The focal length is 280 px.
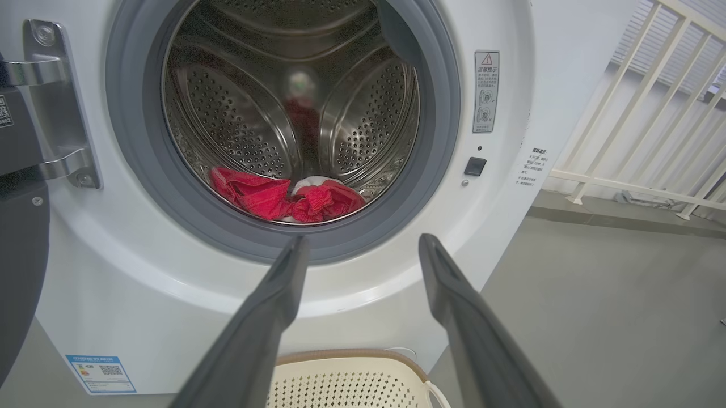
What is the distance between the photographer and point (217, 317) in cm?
34.5

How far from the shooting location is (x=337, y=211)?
1.299 feet

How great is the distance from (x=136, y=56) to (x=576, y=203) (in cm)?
175.3

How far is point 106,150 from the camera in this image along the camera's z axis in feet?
0.769

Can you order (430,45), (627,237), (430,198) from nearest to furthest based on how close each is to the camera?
(430,45)
(430,198)
(627,237)

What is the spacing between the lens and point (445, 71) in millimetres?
244

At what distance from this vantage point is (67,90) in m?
0.201

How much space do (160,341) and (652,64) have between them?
74.45 inches

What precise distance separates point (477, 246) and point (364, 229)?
0.479ft

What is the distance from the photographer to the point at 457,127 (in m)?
0.271

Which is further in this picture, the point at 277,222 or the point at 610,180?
the point at 610,180

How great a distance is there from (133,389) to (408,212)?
477mm

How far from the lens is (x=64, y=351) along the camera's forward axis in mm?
331

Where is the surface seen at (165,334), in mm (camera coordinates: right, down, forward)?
(-251, 148, 343)

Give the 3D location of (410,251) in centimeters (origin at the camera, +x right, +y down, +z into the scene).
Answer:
(6.2, 4.4, 36.2)

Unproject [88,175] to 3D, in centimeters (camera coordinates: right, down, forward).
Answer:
(-24.7, -3.9, 23.8)

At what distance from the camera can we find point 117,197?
25.7 centimetres

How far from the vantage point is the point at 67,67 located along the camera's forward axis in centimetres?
19.4

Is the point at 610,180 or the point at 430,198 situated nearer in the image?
the point at 430,198

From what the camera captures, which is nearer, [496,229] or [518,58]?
[518,58]

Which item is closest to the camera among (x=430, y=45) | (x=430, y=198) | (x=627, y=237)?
(x=430, y=45)

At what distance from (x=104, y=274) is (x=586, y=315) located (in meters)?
1.228

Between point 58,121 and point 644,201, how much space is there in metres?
2.303
